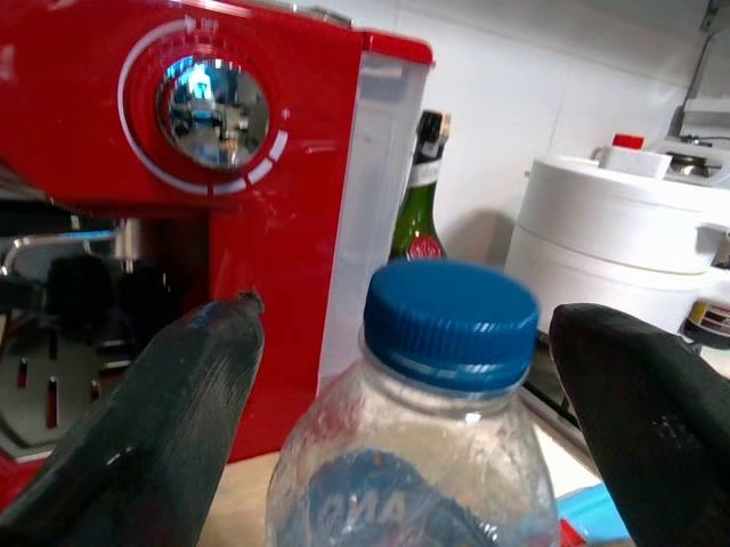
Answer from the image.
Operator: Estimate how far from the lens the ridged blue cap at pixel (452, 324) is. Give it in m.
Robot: 0.077m
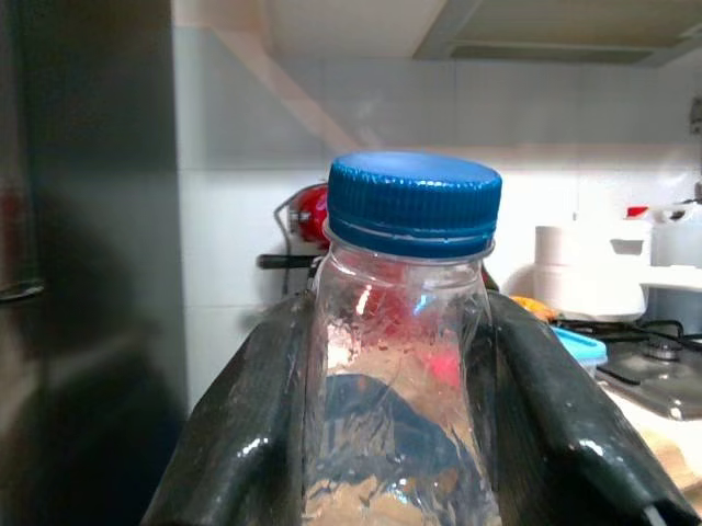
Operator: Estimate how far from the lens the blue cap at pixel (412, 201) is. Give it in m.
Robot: 0.069m
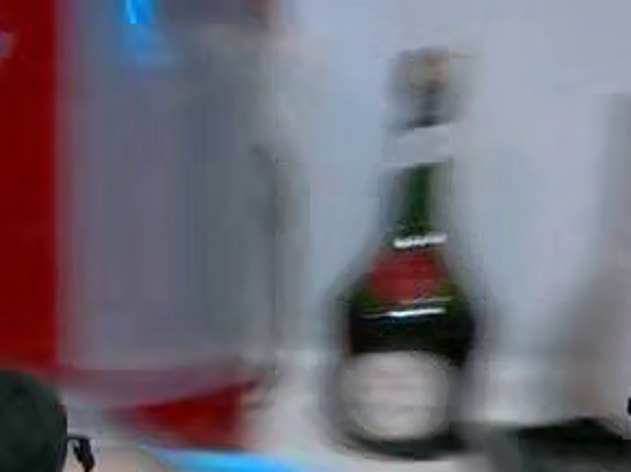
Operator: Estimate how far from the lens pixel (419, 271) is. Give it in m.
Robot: 0.506m
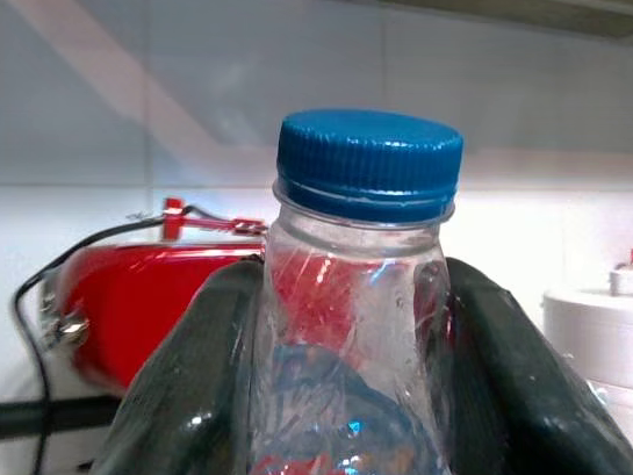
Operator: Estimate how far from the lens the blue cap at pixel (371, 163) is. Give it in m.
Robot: 0.065m
